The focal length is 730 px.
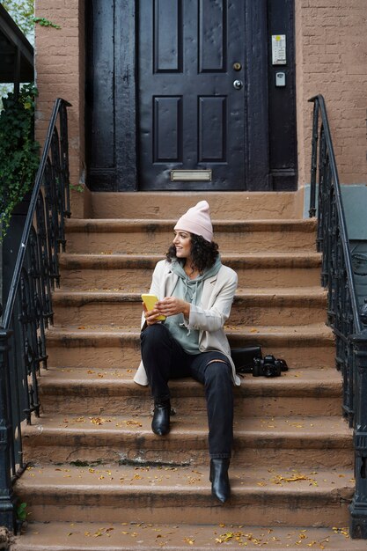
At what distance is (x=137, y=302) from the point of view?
5109 millimetres

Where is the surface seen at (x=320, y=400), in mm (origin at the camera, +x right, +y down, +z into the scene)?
(843, 770, 4484)

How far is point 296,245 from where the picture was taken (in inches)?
222

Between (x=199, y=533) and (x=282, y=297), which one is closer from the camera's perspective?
(x=199, y=533)

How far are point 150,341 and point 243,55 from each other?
3415 mm

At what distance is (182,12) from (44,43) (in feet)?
4.29

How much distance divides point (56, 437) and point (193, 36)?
3951 mm

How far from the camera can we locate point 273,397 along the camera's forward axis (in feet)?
14.7

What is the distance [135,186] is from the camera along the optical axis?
6.50 m

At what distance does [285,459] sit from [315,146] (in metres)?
2.67

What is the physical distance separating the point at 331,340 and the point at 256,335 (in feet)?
1.63

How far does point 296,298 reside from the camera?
5.07 m

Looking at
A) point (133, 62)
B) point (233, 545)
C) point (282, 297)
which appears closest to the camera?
point (233, 545)

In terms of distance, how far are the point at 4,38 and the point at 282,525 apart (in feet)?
14.3

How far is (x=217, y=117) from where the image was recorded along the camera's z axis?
6.55 metres

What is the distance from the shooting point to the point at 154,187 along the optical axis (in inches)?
259

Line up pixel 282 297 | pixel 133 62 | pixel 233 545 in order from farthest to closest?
pixel 133 62, pixel 282 297, pixel 233 545

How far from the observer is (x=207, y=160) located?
657 cm

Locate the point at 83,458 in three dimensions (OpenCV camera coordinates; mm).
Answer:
(-582, 1059, 4234)

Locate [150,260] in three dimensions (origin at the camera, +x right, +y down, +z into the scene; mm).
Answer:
(-245, -113, 5355)

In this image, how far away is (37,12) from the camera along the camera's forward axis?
241 inches

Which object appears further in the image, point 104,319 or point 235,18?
point 235,18

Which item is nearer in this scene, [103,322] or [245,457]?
[245,457]
